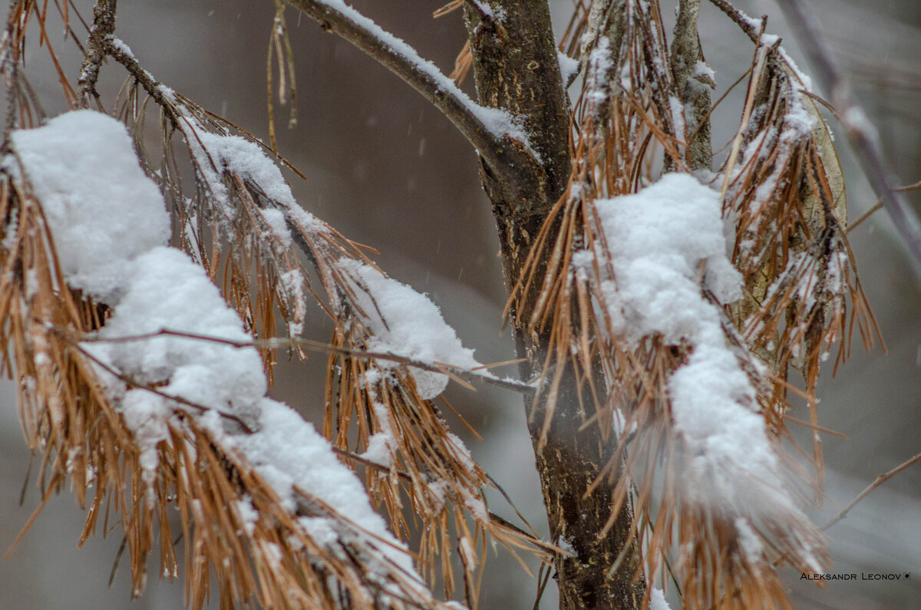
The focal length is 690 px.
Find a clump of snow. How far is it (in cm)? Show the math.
Location: (175, 298)
Edges: (35, 129), (410, 575)
Size in pixels = √((410 − 35)² + (575 − 129)²) = 583 px
Actual size ≈ 33.0 cm
Depth = focal length × actual size / size in pixels = 690 × 33.0 / 583 = 39.1 cm
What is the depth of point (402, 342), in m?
0.522
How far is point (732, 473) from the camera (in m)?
0.357
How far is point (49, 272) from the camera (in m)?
0.377
